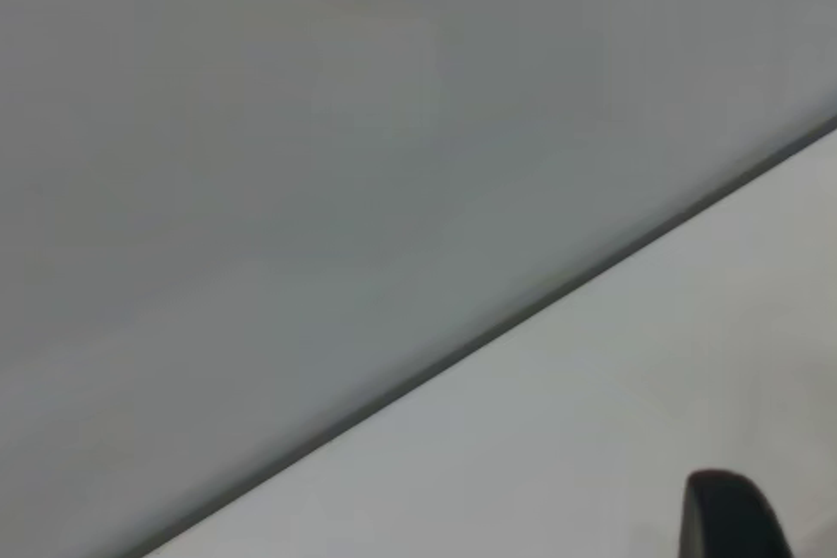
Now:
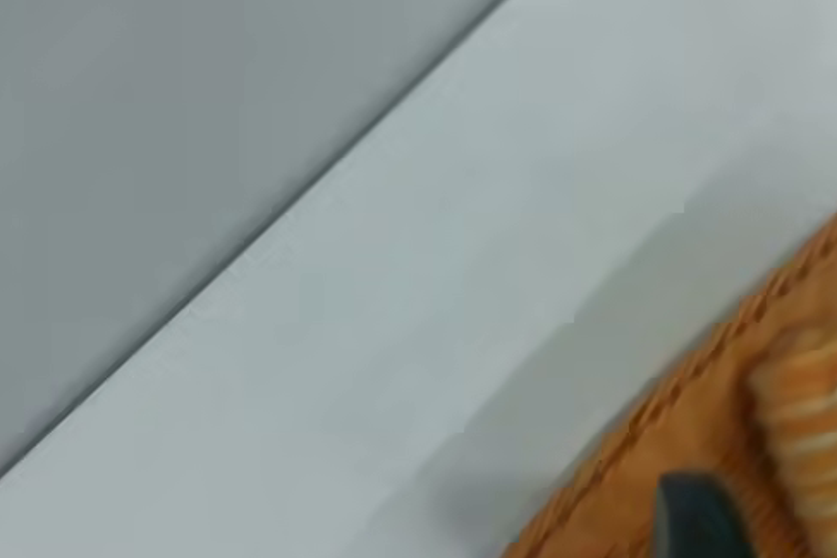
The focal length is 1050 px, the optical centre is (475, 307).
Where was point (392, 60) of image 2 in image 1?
[649, 210]
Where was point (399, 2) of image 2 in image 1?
[697, 134]
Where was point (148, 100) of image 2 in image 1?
[439, 125]
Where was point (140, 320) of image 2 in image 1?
[248, 464]
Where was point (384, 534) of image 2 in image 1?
out of view
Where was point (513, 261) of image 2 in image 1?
[807, 488]
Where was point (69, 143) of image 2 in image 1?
[335, 141]
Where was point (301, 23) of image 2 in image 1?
[616, 106]
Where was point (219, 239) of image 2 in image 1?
[385, 377]
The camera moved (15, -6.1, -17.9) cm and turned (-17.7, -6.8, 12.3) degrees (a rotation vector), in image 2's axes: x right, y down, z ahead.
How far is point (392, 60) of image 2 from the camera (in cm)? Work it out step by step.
Match in image 1: (649, 210)
Lens distortion: small
Without the rotation = (649, 210) rotated by (17.7, 6.8, -12.3) degrees = (736, -199)
Disparity in x = 736 - 392 = 344 px
Pixels from centre = 736 - 475 = 261 px
Depth = (focal length * move right - pixels from centre * move ahead) / disparity = (1050 * 15 - 261 * (-17.9)) / 344 = (15750 - (-4671.9)) / 344 = 20421.9 / 344 = 59.4 cm
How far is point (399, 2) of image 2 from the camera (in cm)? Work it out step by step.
Match in image 1: (697, 134)
Lens distortion: small
Without the rotation = (697, 134) rotated by (17.7, 6.8, -12.3) degrees = (778, -307)
Disparity in x = 778 - 399 = 379 px
Pixels from centre = 778 - 475 = 303 px
Depth = (focal length * move right - pixels from centre * move ahead) / disparity = (1050 * 15 - 303 * (-17.9)) / 379 = (15750 - (-5423.7)) / 379 = 21173.7 / 379 = 55.9 cm
